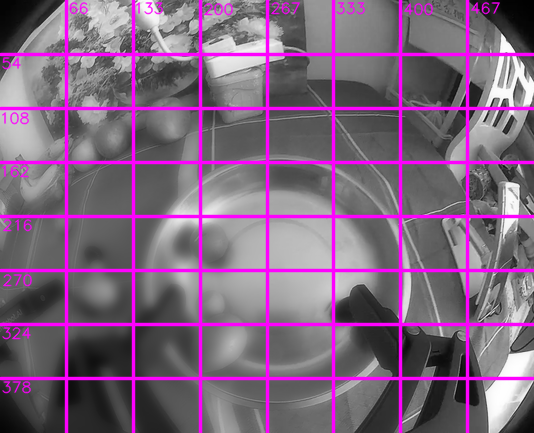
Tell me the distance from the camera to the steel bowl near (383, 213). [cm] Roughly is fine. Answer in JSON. {"value_cm": 17}
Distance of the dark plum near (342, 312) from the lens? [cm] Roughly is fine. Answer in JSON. {"value_cm": 15}
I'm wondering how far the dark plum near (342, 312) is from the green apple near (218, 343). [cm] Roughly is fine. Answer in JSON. {"value_cm": 10}
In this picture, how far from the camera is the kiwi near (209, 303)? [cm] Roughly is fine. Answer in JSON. {"value_cm": 15}
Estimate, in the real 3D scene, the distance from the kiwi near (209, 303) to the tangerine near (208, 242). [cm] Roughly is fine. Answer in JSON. {"value_cm": 5}
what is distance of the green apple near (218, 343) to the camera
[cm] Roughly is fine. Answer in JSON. {"value_cm": 13}
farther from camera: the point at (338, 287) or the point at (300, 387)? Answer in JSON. {"value": "point at (338, 287)"}
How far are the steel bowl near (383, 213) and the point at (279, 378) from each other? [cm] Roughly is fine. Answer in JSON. {"value_cm": 17}
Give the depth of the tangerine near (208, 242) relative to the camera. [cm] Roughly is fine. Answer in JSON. {"value_cm": 17}
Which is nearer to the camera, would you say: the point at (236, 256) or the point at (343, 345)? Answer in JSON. {"value": "point at (343, 345)"}
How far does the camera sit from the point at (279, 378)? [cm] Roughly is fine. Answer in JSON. {"value_cm": 13}
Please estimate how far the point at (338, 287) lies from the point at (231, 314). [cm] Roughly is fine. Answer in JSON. {"value_cm": 10}
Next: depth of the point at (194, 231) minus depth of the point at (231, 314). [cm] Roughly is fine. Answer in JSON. {"value_cm": 3}
